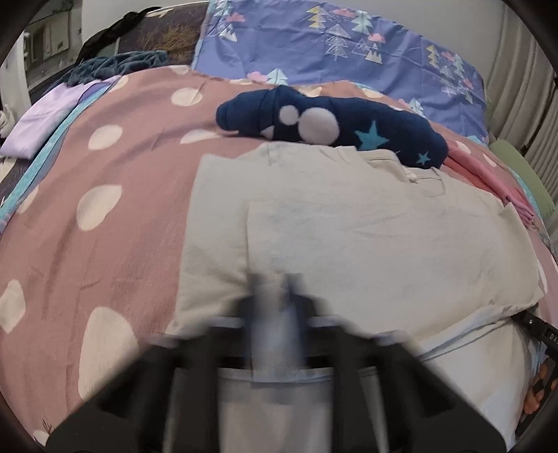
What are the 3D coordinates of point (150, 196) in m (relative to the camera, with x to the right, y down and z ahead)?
(-0.127, -0.031, 0.187)

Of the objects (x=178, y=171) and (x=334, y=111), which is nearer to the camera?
(x=178, y=171)

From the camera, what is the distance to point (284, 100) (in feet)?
0.907

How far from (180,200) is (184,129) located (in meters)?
0.199

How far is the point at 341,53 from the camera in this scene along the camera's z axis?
61.6 centimetres

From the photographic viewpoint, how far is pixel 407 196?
192 mm

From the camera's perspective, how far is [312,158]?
0.220 meters

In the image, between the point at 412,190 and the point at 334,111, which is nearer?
the point at 412,190

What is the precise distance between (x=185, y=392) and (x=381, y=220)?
0.576 feet

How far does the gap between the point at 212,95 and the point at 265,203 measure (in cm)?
38.6

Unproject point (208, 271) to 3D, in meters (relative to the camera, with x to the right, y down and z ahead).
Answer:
(-0.041, 0.028, 0.123)

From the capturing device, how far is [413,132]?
0.838ft

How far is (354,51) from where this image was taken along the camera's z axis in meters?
0.606

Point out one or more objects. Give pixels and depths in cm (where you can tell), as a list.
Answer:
- blue patterned pillow [342,45]
- pale grey-green garment [349,227]: 15.8 cm
- pink polka-dot bedspread [105,181]: 20.4 cm
- navy star-patterned garment [331,125]: 27.5 cm

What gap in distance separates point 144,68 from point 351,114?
30.59 inches

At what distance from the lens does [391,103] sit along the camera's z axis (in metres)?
0.458

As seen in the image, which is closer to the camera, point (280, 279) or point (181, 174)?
point (280, 279)

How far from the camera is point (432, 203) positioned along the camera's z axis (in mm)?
193
